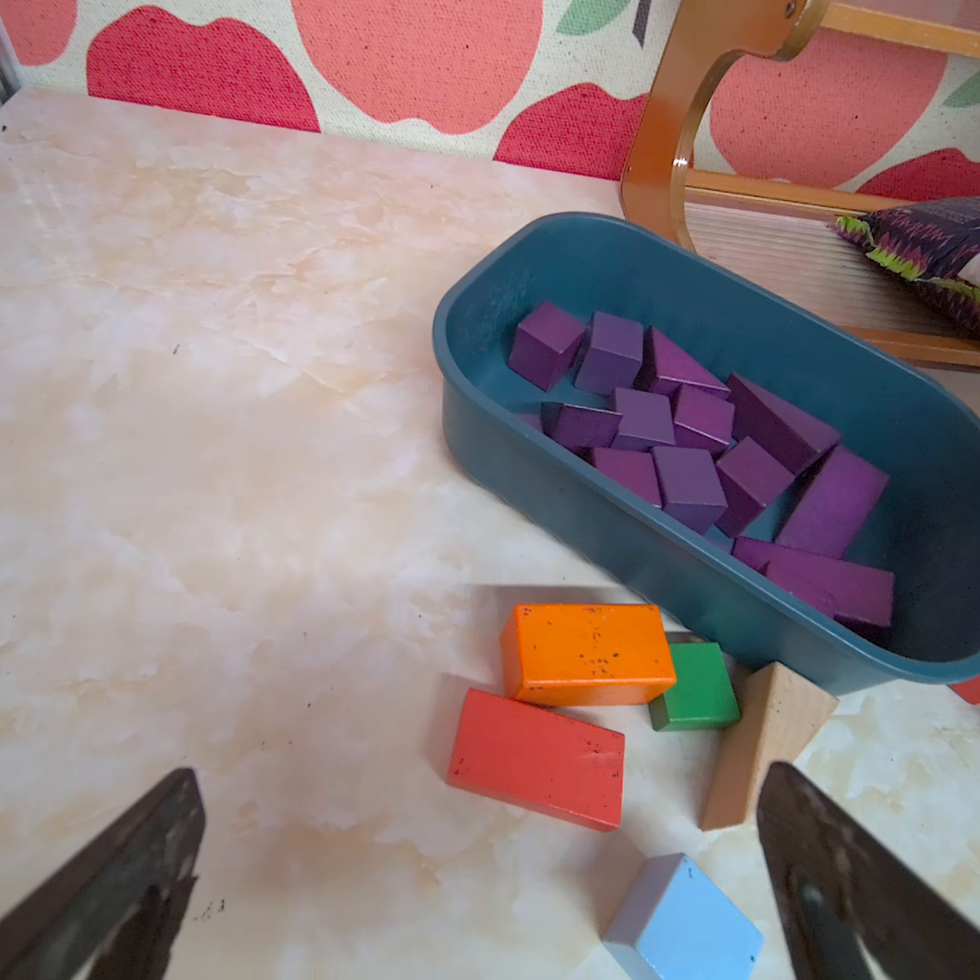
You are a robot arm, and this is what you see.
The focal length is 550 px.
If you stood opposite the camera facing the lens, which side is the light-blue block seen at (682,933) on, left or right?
Left

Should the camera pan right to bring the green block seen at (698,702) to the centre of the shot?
Yes

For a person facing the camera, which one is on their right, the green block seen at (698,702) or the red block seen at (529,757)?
The red block

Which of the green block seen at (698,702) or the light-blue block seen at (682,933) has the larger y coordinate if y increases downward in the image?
The light-blue block

